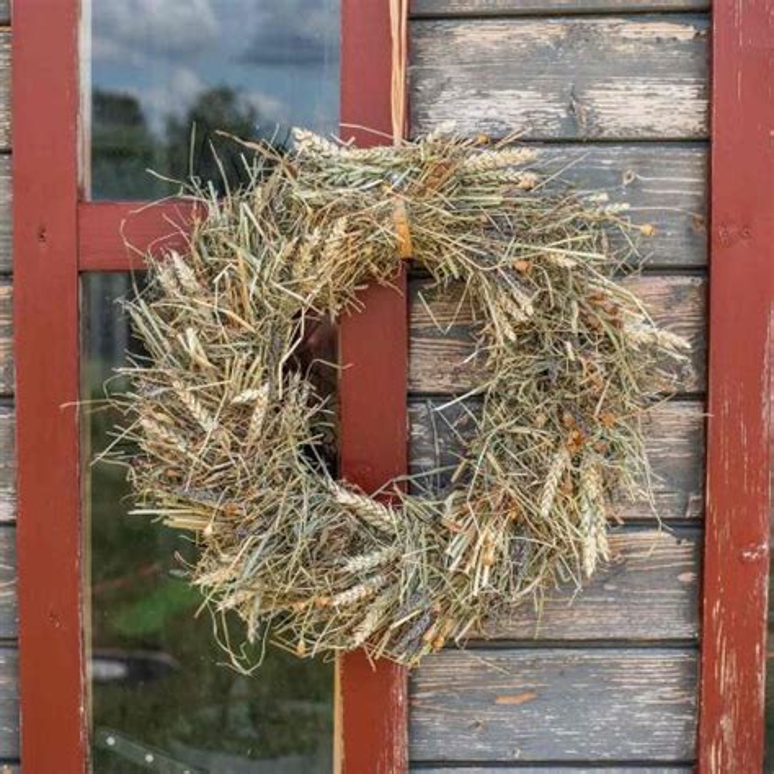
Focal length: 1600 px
Q1. How far does the camera sit from the surface at (15, 384) (meters)?
A1. 1.23 m.

Q2. Say whether the wreath at (283, 420) is located less than 2.2 m from the camera that shot this.
A2. Yep.

Q3. What's the z-distance of the surface at (621, 521) from the camera (meters)?
A3. 1.21 m.

Q4. Depth to the surface at (169, 48), please. I need it in meters.
A4. 1.27 m.

Q5. camera to the surface at (294, 36) distance pls
I need it in meters.
A5. 1.26 m.

